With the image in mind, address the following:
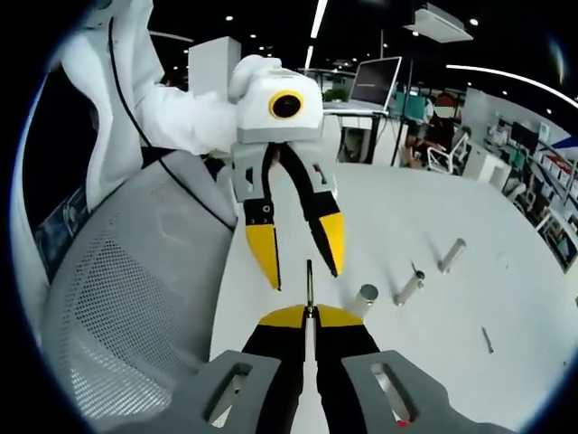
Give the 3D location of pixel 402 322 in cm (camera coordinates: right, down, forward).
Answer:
(13.0, 13.0, 19.5)

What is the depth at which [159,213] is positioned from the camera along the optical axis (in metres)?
0.207

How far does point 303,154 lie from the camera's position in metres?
0.170

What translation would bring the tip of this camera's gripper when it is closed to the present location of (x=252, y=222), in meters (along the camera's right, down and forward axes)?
(-0.039, -0.060, 0.009)

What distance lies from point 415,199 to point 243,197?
0.453 m

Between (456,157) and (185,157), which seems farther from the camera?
(456,157)

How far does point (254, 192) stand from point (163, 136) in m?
0.189

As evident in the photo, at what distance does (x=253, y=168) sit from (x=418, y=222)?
14.20 inches

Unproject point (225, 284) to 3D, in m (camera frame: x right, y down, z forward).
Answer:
(-0.104, 0.087, 0.239)

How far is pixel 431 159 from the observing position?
1.721m

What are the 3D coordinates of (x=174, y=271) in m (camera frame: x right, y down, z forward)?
(-0.174, 0.070, 0.217)

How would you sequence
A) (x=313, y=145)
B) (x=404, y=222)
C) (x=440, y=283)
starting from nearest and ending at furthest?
(x=313, y=145) → (x=440, y=283) → (x=404, y=222)

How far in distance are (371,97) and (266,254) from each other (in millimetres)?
795

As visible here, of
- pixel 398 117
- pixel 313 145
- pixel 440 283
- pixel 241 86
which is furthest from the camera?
pixel 398 117

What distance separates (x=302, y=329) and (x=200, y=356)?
21.5 cm

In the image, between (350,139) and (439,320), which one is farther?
(350,139)

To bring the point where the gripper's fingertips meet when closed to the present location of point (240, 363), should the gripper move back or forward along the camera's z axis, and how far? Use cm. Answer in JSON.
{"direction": "back", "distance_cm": 7.5}

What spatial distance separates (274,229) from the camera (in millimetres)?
134

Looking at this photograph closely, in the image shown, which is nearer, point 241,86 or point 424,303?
point 241,86

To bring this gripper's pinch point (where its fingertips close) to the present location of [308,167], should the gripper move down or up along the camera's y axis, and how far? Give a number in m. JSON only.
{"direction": "up", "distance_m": 0.108}

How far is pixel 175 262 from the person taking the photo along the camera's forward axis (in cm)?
22.1

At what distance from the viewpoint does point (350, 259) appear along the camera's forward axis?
0.281 meters

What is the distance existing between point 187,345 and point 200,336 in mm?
29

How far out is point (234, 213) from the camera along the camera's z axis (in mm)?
354

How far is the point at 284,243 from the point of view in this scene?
30.5 centimetres

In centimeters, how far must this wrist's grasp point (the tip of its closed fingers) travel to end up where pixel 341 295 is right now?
12.4

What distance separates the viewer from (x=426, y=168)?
179.4 centimetres
